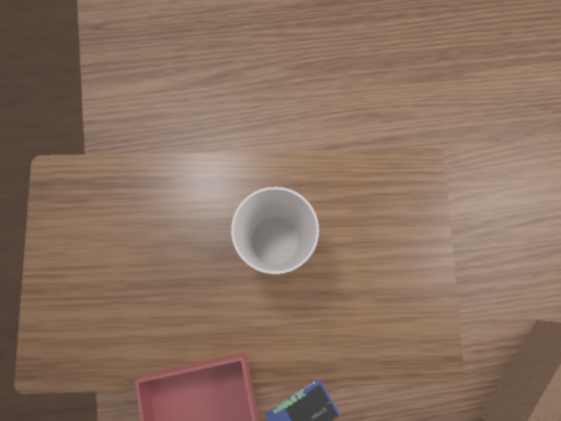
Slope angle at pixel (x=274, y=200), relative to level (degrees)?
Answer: 83
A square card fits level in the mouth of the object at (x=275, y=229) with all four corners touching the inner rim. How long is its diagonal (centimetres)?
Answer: 10
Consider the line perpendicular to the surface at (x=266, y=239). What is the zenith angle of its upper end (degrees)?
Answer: 0
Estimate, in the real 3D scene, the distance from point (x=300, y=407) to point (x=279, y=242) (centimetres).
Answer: 22
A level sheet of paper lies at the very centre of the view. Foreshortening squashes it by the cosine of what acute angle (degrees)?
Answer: 10
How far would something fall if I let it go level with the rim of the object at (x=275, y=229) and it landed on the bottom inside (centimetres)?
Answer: 12
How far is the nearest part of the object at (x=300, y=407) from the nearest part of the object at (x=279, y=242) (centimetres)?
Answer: 16
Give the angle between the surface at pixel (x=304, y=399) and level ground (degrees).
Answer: 0
